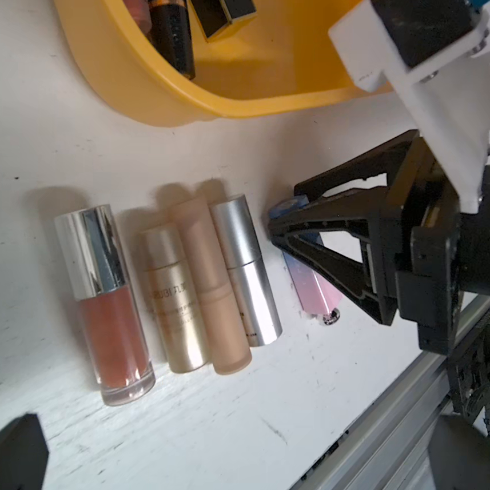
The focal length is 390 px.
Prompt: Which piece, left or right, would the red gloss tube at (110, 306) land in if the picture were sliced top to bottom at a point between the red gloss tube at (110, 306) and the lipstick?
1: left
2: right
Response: 1

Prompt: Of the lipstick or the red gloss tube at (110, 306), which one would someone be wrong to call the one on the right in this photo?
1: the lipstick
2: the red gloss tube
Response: 2

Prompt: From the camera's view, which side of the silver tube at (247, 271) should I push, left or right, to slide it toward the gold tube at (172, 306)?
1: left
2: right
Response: 2

